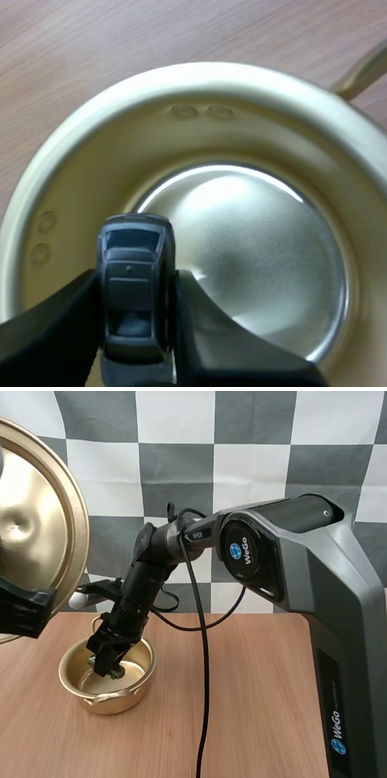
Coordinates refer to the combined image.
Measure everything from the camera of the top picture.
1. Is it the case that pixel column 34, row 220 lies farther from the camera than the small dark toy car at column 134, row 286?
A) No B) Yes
B
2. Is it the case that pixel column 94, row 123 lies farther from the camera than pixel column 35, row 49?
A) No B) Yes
A
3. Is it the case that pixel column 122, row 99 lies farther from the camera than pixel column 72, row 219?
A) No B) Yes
A
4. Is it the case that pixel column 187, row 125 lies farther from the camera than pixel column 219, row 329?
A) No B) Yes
B
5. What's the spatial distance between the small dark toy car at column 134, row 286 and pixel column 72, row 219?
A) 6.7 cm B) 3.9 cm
A
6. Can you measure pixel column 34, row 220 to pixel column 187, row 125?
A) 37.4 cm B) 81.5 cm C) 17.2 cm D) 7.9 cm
D
